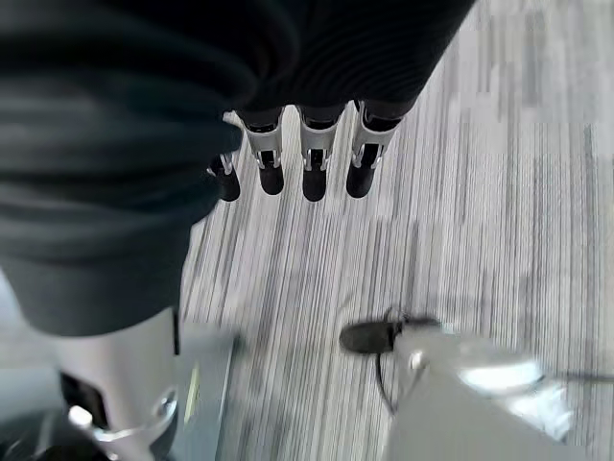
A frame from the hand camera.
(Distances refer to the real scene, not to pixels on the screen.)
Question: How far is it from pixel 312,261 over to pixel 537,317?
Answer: 39.2 cm

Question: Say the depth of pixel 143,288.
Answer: 6.0 cm

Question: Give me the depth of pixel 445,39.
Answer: 6.8 cm

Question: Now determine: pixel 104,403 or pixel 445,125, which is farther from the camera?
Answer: Pixel 445,125

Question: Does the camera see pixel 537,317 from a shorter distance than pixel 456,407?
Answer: No

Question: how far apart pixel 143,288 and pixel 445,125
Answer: 66.1 cm

